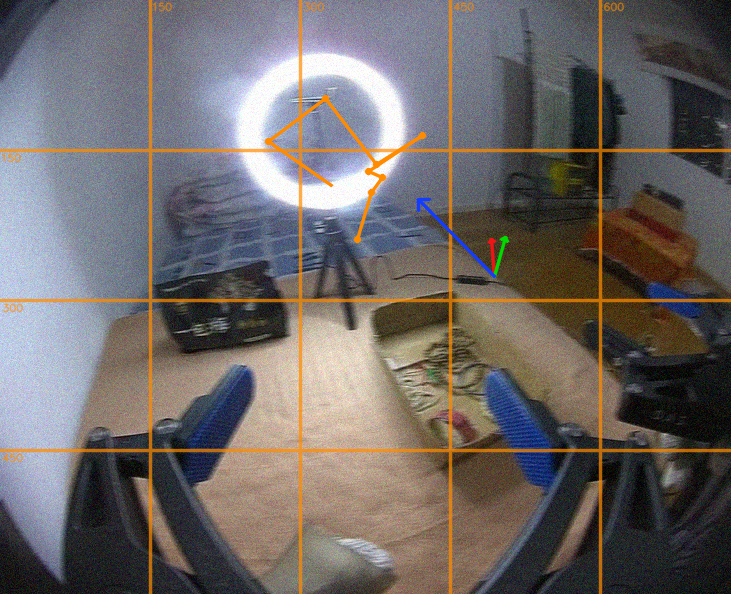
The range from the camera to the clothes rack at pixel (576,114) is 141.6 centimetres.
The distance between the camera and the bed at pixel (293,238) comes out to 94.6 centimetres.
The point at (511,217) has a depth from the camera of 194.8 centimetres.
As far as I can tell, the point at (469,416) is 33.3 centimetres from the camera.
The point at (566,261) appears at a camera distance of 135.8 centimetres.
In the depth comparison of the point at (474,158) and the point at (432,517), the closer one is the point at (432,517).
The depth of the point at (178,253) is 93.5 centimetres.
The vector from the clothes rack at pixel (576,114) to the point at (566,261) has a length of 128.4 centimetres.
